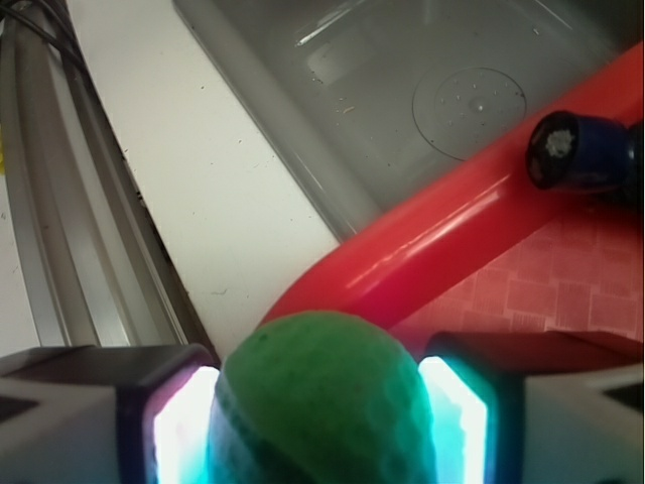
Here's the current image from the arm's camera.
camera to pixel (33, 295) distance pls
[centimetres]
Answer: 8 cm
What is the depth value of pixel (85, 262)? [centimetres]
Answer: 8 cm
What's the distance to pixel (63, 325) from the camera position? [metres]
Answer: 0.08 m
